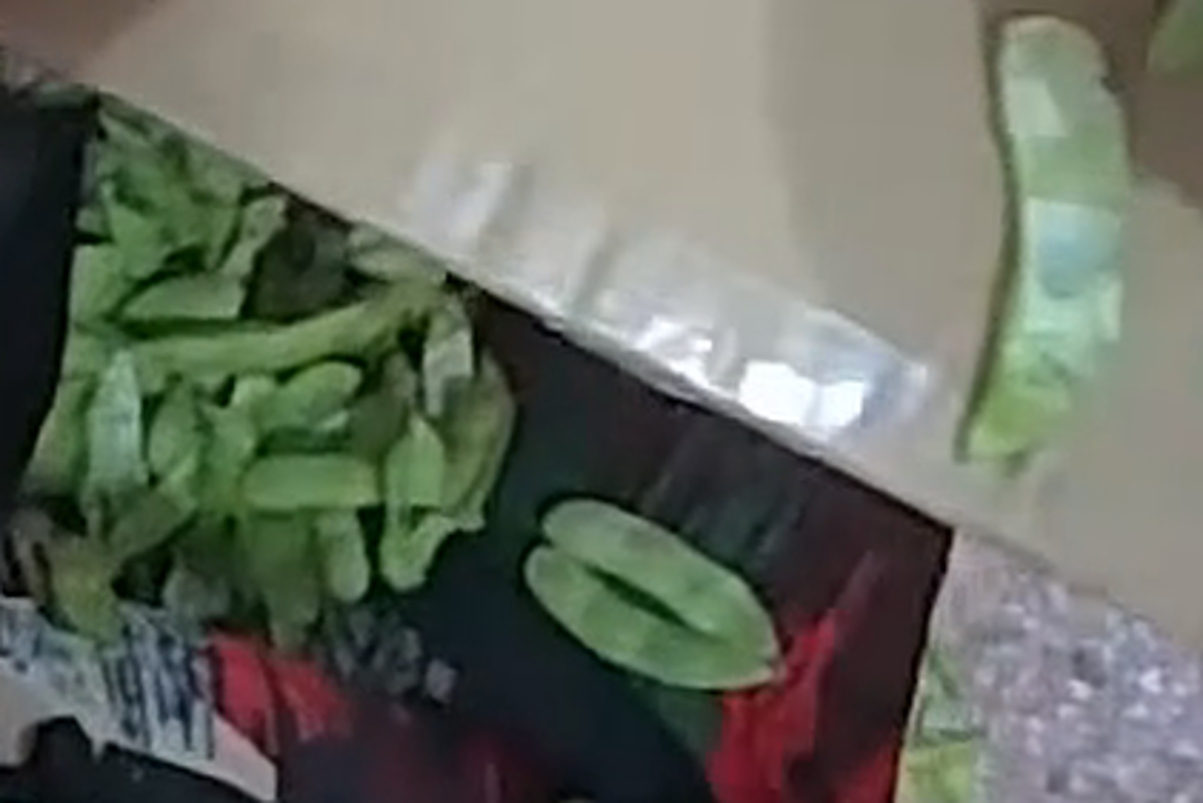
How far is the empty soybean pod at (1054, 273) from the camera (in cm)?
30.8
